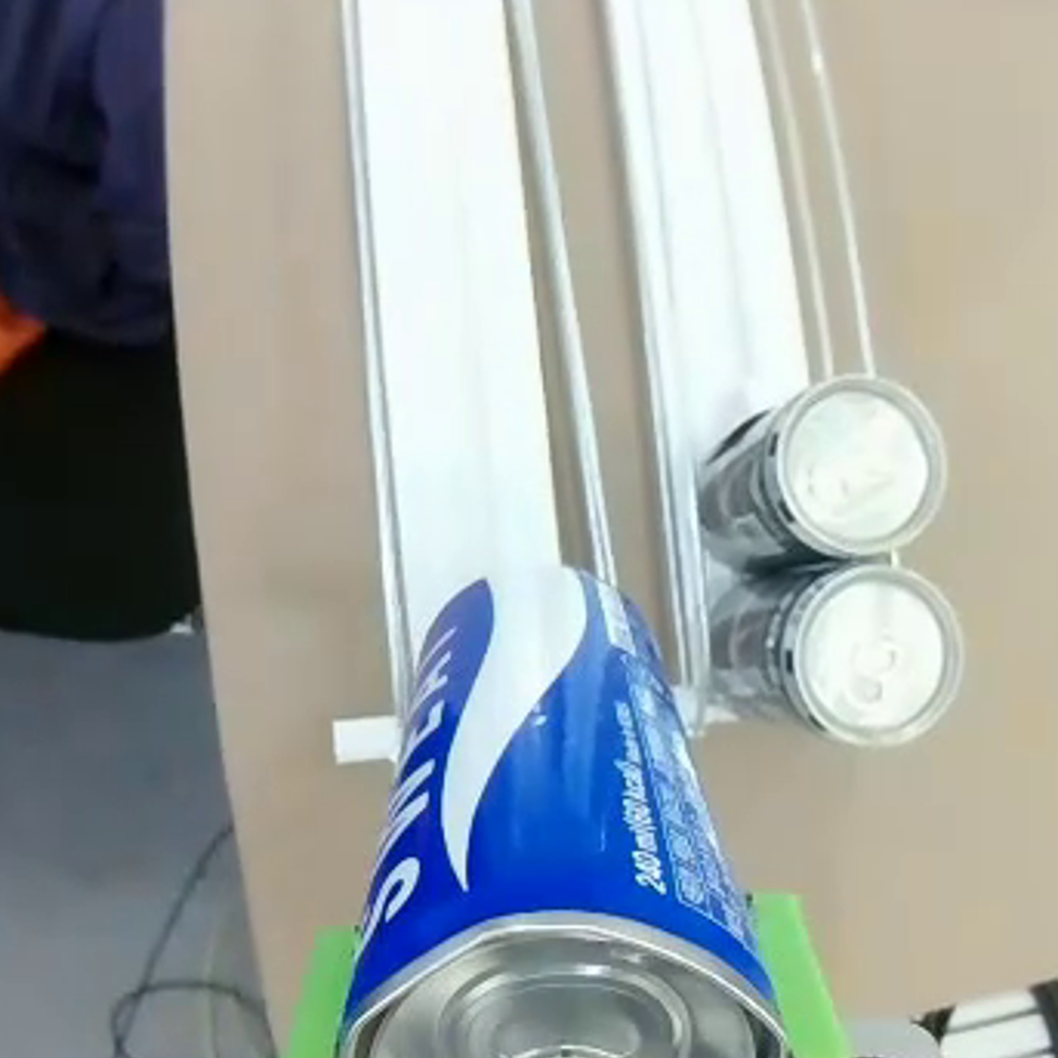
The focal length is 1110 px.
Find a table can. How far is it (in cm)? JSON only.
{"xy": [843, 649], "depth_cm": 32.4}
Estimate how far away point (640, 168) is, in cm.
45.8
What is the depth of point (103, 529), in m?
0.950
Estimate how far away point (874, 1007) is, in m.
0.480
